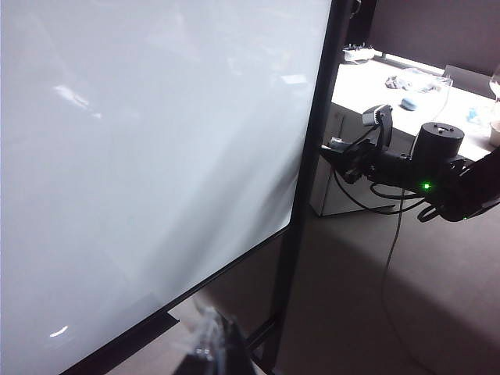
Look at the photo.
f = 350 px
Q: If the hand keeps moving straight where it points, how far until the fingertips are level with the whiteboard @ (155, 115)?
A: ~32.2 cm
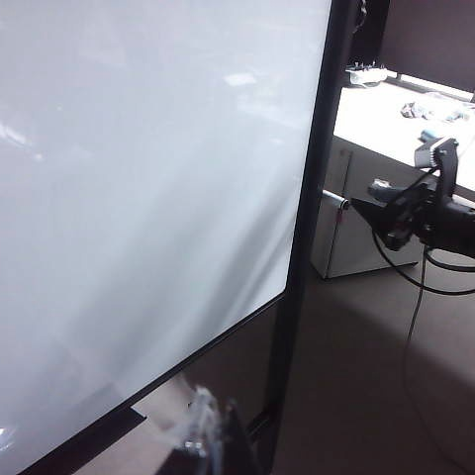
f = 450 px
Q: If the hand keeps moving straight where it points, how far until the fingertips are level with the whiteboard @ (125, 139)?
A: ~32.9 cm
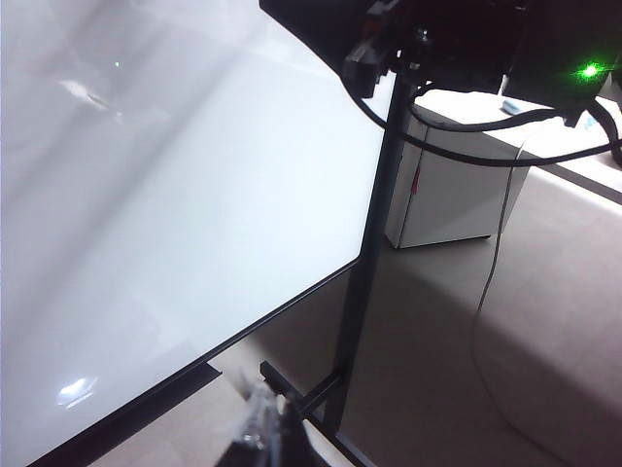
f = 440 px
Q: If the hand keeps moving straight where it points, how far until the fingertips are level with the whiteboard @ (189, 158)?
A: ~32.6 cm
